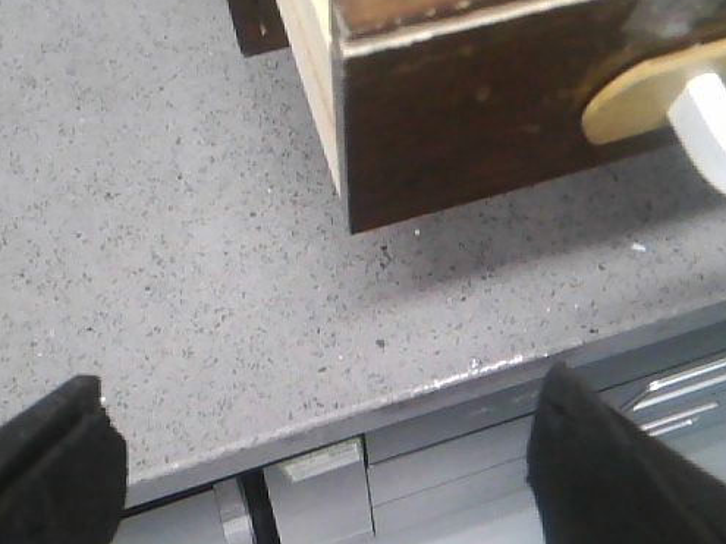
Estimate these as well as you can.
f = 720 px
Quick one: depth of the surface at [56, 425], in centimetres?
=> It's roughly 9cm from the lens.
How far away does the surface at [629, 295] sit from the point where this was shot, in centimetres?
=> That's 29cm.
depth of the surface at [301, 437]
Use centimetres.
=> Maybe 28cm.
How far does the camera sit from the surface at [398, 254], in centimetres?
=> The camera is 30cm from the surface at [398, 254].
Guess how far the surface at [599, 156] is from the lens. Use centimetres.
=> About 19cm.
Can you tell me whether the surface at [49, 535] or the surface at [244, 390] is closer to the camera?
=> The surface at [49, 535], by the look of it.
